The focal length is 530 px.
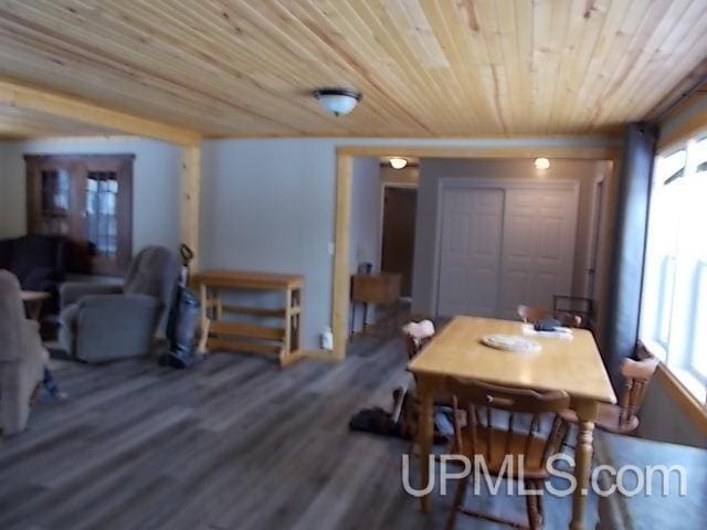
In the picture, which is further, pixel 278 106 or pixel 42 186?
pixel 42 186

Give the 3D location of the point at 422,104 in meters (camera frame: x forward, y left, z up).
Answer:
(3.68, -0.47, 1.10)

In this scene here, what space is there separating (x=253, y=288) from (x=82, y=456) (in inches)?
102

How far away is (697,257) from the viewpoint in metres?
2.97

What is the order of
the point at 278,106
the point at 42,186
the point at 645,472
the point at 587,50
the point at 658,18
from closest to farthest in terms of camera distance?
the point at 645,472 < the point at 658,18 < the point at 587,50 < the point at 278,106 < the point at 42,186

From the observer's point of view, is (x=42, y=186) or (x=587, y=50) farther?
(x=42, y=186)

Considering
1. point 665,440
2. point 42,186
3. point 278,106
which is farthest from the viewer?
point 42,186

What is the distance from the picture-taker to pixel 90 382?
4.30m

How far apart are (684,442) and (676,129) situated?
6.19 feet

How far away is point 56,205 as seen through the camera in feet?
20.7

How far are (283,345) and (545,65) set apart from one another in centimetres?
343

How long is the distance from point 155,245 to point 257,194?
128cm

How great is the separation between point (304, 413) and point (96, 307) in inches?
85.6

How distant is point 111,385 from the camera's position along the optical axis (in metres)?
4.25

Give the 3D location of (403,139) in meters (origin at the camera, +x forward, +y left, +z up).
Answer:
(5.01, -0.47, 1.17)

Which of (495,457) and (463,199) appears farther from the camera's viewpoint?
(463,199)

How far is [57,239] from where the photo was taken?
612 cm

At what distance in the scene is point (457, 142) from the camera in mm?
4859

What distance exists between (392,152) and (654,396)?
2953 millimetres

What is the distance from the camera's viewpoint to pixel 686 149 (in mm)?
3203

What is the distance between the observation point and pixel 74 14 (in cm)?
227

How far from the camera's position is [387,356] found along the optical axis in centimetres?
563

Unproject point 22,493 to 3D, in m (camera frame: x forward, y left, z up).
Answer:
(2.58, 1.60, -1.10)
